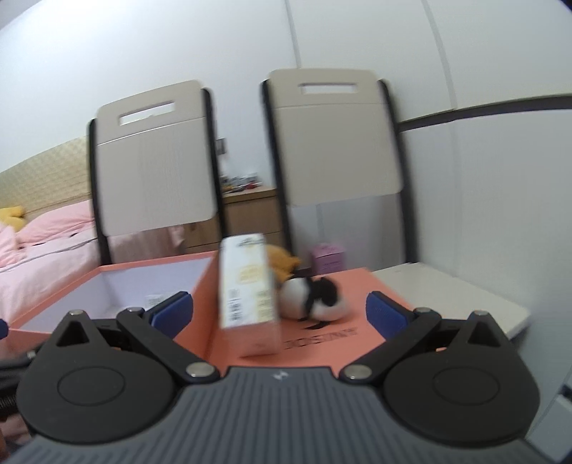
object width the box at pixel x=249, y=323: 5.9 cm
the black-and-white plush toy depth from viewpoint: 37.0 cm
